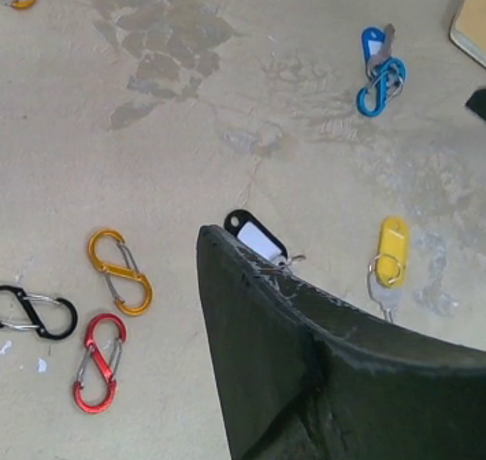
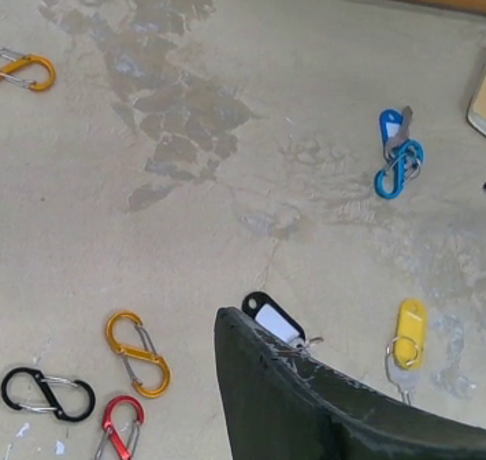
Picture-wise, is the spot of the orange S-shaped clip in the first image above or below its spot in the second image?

above

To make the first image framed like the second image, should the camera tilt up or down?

up

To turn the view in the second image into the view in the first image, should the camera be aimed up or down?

down

